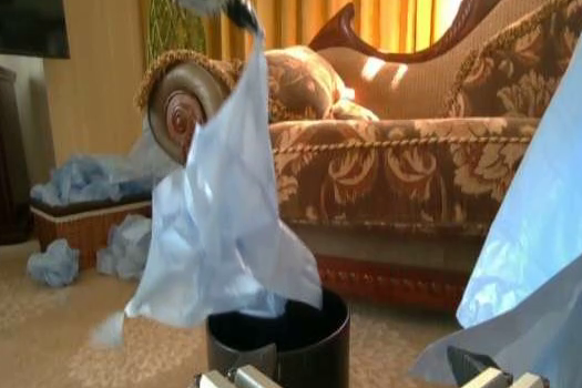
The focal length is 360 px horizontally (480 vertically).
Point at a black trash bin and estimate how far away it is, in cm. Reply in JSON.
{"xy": [237, 336], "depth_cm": 60.8}
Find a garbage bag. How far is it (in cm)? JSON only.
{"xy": [52, 268], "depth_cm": 131.1}
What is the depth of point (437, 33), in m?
2.288
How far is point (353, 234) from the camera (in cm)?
106.9
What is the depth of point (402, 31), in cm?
238.4
